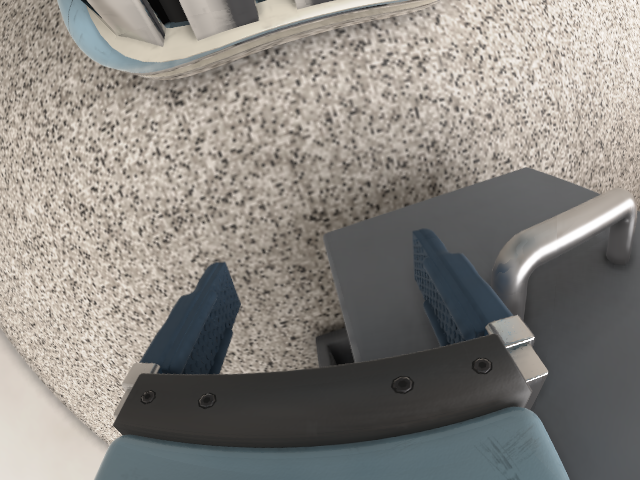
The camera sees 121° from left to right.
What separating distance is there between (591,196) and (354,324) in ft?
0.789

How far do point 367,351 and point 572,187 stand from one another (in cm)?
25.3

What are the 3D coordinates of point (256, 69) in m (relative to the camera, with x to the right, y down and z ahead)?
(-0.077, -0.207, 0.321)

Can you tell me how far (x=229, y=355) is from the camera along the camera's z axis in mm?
489

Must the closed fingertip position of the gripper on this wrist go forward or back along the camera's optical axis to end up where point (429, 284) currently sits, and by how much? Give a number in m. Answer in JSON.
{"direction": "back", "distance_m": 0.032}

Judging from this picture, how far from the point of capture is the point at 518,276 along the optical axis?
10.7 cm

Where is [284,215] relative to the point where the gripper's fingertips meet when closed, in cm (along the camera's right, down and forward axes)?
(-4.8, -4.8, 24.7)

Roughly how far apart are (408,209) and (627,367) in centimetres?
23.8

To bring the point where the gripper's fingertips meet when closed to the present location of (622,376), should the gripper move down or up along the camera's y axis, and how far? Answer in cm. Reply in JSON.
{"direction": "down", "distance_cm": 4.2}

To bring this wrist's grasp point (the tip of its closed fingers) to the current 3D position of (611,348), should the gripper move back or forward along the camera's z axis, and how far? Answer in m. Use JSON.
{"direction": "back", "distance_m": 0.068}

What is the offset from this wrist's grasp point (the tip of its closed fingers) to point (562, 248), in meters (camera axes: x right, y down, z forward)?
(0.107, -0.012, -0.049)

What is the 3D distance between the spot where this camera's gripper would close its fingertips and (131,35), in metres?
0.214

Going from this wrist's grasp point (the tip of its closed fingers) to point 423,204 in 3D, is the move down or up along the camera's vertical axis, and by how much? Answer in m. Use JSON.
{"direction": "up", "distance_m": 0.051}

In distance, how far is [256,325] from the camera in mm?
467

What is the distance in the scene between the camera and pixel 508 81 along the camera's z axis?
0.345 m

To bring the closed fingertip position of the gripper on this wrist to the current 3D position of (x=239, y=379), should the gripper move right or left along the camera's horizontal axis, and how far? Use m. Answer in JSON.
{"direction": "left", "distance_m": 0.020}

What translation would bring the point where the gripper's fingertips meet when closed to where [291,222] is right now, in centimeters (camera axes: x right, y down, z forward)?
(-3.9, -3.9, 25.1)

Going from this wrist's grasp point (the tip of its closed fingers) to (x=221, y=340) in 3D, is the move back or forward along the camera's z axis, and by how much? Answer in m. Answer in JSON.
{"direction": "back", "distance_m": 0.026}

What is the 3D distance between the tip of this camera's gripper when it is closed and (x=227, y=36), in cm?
16.8

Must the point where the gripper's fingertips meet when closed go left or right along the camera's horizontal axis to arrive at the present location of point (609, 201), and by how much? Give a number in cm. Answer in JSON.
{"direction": "right", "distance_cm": 14.7}
